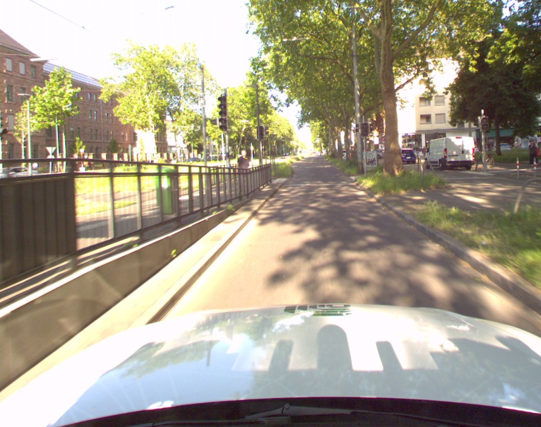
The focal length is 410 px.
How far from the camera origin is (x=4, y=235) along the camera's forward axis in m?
3.06

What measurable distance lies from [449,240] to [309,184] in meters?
14.0

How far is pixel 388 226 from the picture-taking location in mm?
8474

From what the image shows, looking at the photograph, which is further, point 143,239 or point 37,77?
point 37,77

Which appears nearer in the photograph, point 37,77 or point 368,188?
point 368,188

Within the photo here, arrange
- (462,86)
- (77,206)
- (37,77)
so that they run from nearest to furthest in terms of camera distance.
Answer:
(77,206) < (462,86) < (37,77)

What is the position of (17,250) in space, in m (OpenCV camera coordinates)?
(-1.75, 0.23, 3.14)

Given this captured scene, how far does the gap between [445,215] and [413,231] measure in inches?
28.9

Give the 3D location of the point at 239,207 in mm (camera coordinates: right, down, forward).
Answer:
(-764, -191, 11132)

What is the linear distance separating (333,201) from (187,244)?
732 cm

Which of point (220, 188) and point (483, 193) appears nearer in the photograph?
point (220, 188)

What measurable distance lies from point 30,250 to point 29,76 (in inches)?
2599

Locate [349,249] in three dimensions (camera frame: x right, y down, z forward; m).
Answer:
(1.30, 0.54, 6.51)

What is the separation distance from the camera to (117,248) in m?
4.84

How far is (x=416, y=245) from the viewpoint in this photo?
655 cm

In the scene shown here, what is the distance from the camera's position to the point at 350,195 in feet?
48.8

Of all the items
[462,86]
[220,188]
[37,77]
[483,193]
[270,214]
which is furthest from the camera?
[37,77]

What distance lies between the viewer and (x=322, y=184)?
1979 cm

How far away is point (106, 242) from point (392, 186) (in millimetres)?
10914

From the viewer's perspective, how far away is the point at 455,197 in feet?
37.0

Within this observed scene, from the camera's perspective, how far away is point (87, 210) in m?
4.07

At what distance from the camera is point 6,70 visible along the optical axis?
53996 mm

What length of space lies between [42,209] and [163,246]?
2188mm
